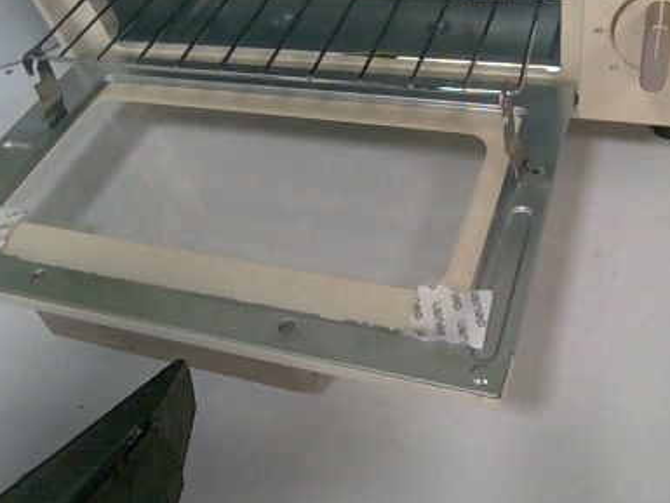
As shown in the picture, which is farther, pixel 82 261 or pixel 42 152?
pixel 42 152

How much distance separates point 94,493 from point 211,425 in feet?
0.714

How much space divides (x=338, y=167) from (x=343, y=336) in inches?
5.50

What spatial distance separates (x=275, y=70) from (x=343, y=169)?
0.203ft

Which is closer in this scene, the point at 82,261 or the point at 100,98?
the point at 82,261

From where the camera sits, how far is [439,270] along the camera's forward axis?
12.16 inches

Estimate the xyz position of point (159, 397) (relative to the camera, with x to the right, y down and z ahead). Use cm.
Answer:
(-2.2, 1.9, 9.2)

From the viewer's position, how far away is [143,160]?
16.05 inches

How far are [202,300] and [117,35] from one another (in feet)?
0.640

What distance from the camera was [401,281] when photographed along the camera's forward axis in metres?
0.310

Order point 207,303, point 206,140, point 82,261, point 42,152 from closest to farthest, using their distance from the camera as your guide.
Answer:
point 207,303
point 82,261
point 42,152
point 206,140

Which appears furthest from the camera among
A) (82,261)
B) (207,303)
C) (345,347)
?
(82,261)

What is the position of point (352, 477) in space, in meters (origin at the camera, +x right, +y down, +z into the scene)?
(0.007, 0.084, 0.260)

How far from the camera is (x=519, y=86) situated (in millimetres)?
302

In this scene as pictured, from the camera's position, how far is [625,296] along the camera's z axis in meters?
0.280

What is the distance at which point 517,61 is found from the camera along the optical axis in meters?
0.306

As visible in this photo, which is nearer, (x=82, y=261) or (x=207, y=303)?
(x=207, y=303)

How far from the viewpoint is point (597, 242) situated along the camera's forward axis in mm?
300

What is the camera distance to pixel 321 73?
348mm

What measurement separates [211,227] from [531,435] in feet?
0.626

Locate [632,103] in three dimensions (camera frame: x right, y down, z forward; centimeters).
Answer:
(13.1, -6.5, 29.2)

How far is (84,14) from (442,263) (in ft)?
0.784

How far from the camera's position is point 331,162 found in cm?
37.1
